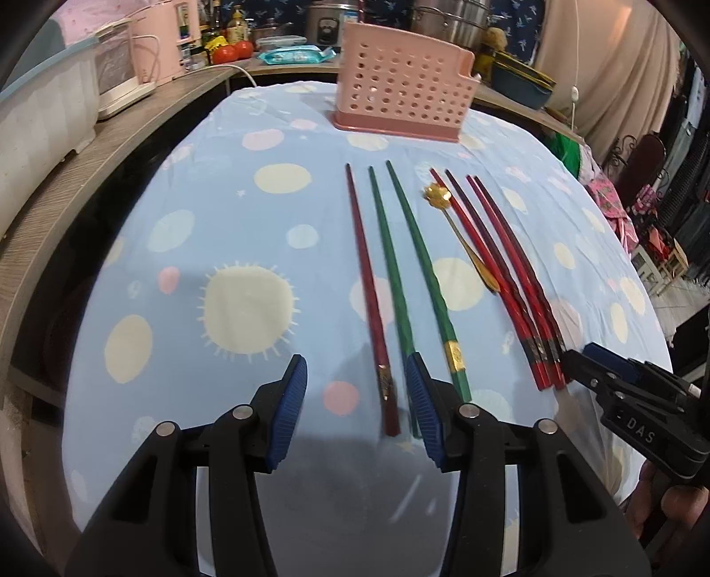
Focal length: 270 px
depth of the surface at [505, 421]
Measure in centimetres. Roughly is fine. 14
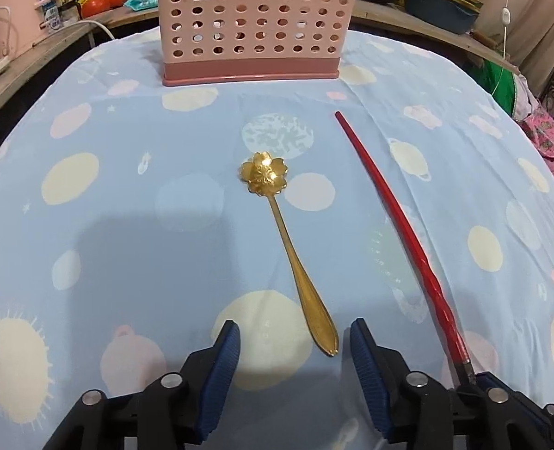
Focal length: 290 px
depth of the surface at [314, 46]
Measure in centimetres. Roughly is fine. 25
